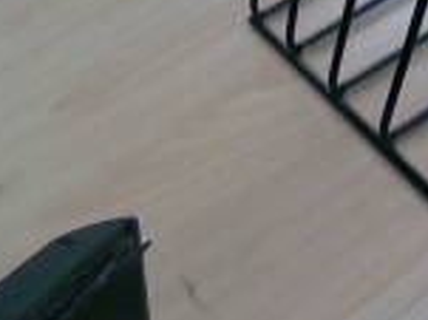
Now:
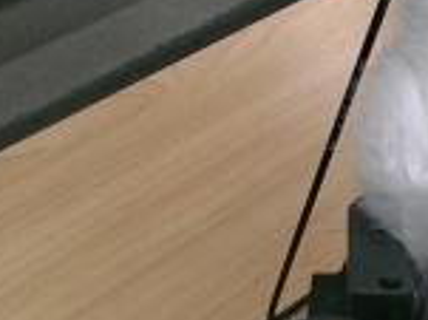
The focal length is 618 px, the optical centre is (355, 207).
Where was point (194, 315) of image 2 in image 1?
[179, 22]
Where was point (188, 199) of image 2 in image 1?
out of view
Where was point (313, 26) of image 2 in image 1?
out of view
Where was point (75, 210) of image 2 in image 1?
out of view
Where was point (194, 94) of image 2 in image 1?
out of view
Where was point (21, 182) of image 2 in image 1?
out of view
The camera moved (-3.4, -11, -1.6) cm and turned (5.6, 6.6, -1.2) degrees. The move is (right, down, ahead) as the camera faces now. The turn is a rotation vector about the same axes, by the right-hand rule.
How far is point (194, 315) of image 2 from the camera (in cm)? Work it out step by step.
Match in image 1: (179, 22)
Lens distortion: small
Without the rotation = (179, 22) rotated by (-5.6, -6.6, 1.2) degrees = (108, 76)
Parallax in y = 76 - 315 = -239 px
Pixels from centre = 76 - 207 = -131 px
Depth = (focal length * move down - pixels from centre * move ahead) / parallax = (618 * (-11) - (-131) * (-1.6)) / (-239) = (-6798 - 209.6) / (-239) = -7007.6 / (-239) = 29.3 cm
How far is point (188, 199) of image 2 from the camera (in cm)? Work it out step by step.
Match in image 1: out of view, so can't triangulate
Depth by eye ~ 33.7 cm
